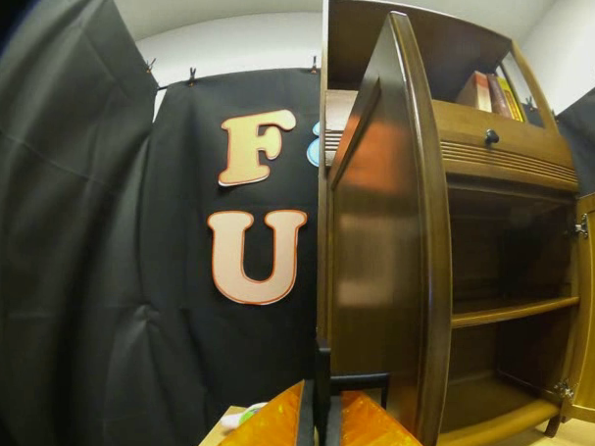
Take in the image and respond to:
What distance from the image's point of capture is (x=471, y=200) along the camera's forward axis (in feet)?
1.607

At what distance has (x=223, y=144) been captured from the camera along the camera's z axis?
1.108 metres

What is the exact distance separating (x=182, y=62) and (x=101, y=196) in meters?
1.363

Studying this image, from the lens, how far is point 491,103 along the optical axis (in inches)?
26.31

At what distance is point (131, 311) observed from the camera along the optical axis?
3.144ft

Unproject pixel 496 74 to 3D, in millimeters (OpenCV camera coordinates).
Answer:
(596, -539, 719)

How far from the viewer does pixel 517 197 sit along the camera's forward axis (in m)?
0.427

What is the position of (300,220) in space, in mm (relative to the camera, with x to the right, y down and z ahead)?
(9, -11, 982)

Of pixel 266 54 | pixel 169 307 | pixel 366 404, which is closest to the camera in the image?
pixel 366 404

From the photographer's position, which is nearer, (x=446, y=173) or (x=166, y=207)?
(x=446, y=173)

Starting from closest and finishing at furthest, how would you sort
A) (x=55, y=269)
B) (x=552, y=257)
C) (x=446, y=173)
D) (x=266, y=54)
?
(x=446, y=173), (x=552, y=257), (x=55, y=269), (x=266, y=54)

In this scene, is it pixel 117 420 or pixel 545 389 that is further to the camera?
pixel 117 420

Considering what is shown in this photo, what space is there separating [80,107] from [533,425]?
153.7 cm

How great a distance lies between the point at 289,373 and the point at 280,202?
654 millimetres

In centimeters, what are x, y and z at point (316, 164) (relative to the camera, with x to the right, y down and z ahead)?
(6.0, -22.5, 103.4)

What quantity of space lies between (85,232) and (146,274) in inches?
11.37

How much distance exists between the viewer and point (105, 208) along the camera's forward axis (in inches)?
39.08

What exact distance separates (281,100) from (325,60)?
63.8 cm

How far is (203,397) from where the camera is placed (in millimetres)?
956

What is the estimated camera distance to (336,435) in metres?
0.084

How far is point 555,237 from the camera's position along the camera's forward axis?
51.6 centimetres

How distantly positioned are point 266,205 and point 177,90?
2.654ft

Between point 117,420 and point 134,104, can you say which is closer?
point 117,420
